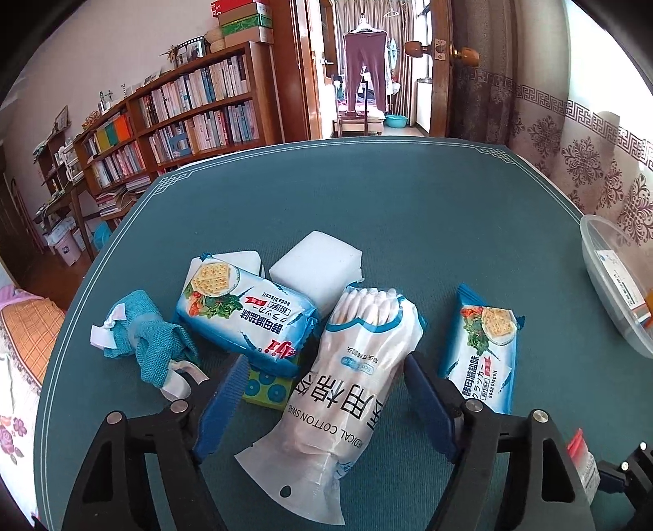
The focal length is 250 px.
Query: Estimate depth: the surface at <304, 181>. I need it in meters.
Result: Somewhere near 0.304 m.
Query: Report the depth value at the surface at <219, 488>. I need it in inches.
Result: 4.0 in.
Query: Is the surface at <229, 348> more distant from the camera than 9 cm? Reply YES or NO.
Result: YES
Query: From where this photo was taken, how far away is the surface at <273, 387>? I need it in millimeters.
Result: The camera is 130 mm from the surface at <273, 387>.
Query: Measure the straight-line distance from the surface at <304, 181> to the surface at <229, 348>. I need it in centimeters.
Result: 24.6 cm
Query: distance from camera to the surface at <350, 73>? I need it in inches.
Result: Depth: 70.0 in.
